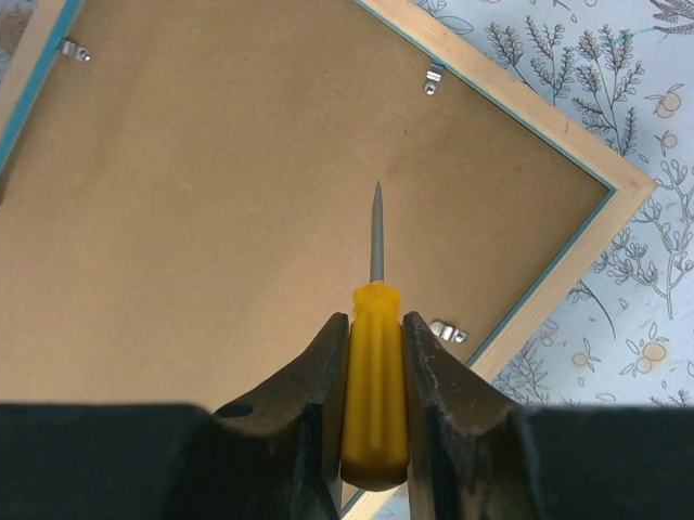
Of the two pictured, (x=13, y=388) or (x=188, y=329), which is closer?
(x=188, y=329)

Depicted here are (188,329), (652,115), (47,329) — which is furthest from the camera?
(47,329)

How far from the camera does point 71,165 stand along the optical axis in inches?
11.83

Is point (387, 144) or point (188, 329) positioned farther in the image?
point (188, 329)

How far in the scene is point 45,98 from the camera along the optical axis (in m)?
0.296

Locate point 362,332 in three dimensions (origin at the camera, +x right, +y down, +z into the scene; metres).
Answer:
(0.005, 0.020, 0.128)

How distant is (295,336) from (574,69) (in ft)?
0.722

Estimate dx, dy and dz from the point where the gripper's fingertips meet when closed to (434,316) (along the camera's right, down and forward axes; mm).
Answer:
(42, 14, 125)

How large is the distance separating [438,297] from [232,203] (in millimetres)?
134

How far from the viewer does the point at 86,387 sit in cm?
32.7

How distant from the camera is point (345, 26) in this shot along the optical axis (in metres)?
0.256

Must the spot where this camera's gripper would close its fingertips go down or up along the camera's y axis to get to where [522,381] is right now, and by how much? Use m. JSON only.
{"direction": "down", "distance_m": 0.055}

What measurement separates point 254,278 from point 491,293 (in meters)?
0.142

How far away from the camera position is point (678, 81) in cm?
23.6

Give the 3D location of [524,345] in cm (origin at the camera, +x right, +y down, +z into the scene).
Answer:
(10.8, 5.2, 27.6)

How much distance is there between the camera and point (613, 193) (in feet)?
0.778

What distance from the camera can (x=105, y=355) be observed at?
1.049 feet

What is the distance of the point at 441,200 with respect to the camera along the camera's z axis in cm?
26.1

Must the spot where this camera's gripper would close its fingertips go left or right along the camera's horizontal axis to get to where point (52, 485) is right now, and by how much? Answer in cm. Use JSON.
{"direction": "left", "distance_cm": 2.9}

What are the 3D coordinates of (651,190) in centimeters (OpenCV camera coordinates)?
(15.6, -3.6, 23.0)

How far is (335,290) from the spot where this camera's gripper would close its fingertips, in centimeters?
13.4

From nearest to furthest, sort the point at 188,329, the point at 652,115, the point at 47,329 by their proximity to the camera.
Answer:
the point at 652,115, the point at 188,329, the point at 47,329

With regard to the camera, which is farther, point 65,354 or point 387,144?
point 65,354

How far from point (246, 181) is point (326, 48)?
87 mm

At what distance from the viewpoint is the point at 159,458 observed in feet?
0.108

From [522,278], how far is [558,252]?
0.025 m

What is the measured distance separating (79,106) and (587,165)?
0.294m
